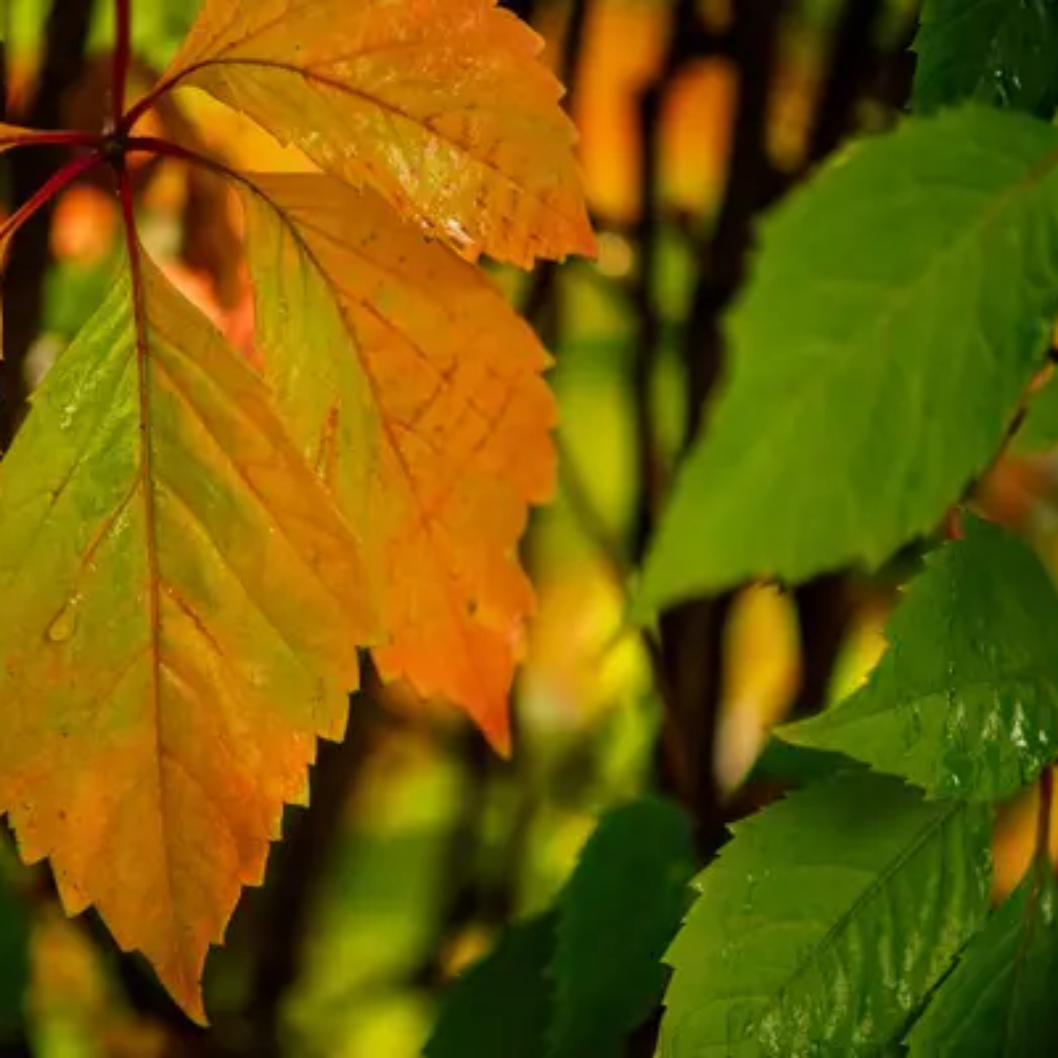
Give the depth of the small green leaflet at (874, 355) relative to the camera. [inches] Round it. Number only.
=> 12
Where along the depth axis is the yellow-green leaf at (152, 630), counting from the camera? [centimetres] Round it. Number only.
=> 36
